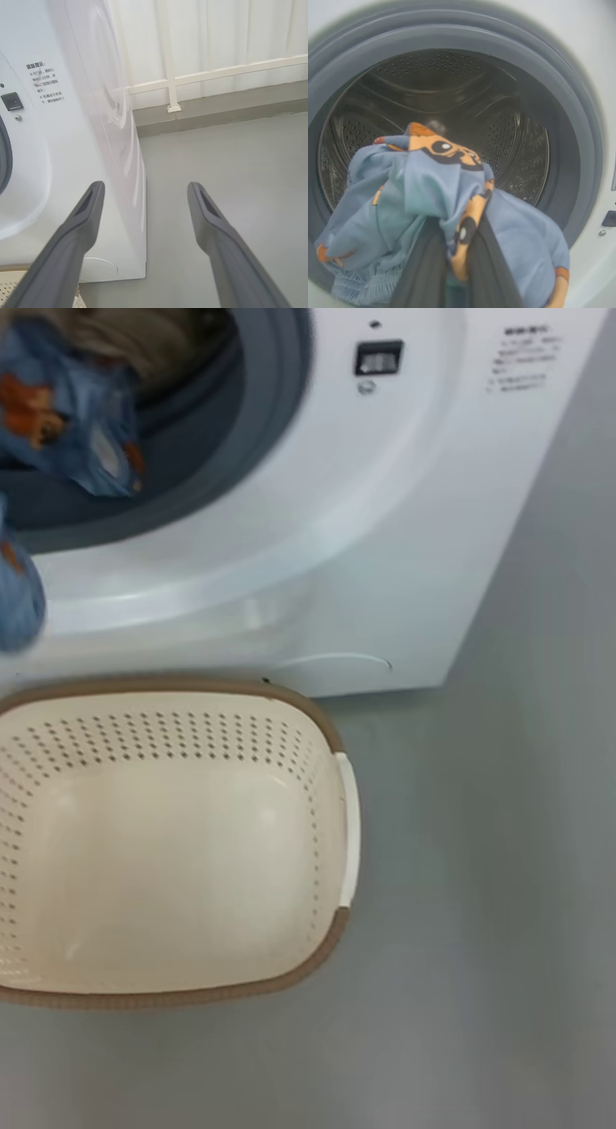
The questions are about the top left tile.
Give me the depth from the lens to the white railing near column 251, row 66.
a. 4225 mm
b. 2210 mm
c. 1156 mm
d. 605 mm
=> c. 1156 mm
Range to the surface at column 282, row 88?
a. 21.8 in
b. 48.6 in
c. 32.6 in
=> b. 48.6 in
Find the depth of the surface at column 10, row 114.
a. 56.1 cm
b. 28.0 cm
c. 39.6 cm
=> b. 28.0 cm
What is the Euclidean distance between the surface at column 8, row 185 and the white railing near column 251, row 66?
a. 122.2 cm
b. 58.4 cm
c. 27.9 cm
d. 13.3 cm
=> a. 122.2 cm
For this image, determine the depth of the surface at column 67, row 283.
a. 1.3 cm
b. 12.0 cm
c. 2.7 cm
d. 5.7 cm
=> d. 5.7 cm
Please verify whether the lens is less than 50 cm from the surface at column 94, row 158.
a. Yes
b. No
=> a. Yes
